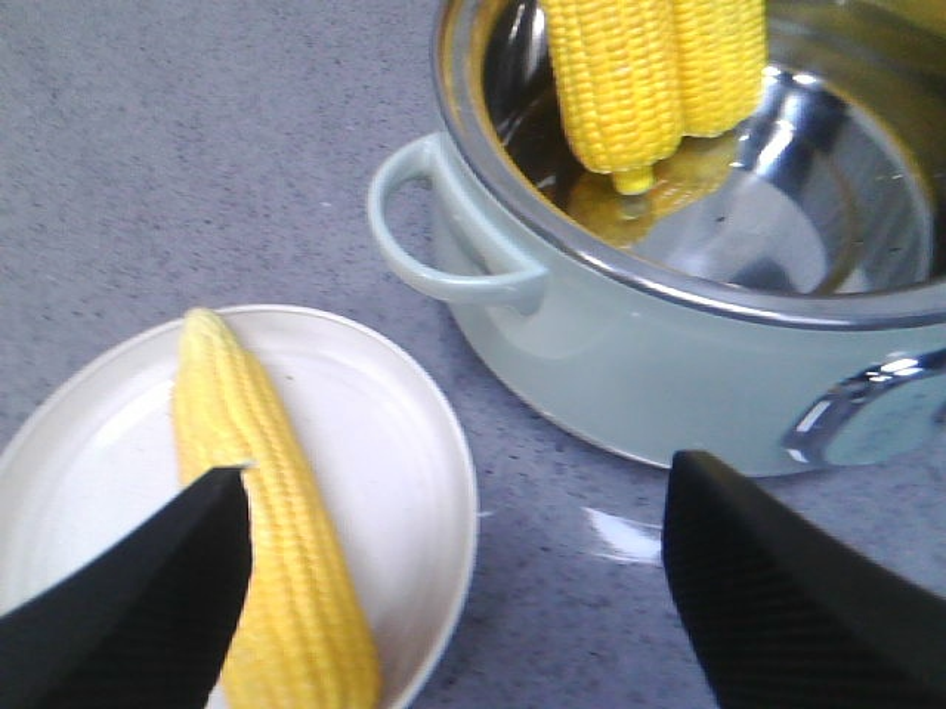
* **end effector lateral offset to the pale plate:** Left 15.7 centimetres.
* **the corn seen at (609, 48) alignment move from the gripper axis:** Right 6.2 centimetres, then up 6.6 centimetres.
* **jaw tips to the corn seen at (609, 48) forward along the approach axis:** 20.2 centimetres.
